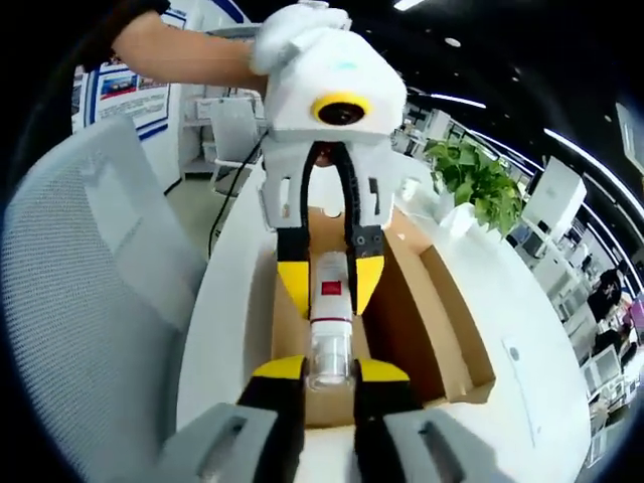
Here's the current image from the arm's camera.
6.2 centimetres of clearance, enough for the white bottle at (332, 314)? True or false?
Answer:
true
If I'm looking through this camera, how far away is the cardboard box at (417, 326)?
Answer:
About 21.8 centimetres from the camera.
